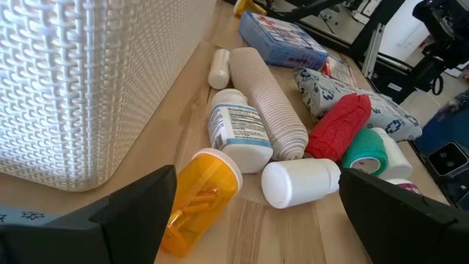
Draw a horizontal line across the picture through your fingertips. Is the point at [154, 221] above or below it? below
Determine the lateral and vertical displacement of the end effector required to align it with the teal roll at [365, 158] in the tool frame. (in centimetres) 13.8 cm to the right and 6.4 cm down
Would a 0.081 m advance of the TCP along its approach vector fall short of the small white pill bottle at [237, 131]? yes
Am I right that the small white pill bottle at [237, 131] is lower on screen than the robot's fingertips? no
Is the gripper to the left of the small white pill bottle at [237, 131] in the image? no
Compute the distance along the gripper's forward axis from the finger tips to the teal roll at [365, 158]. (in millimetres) 151 mm
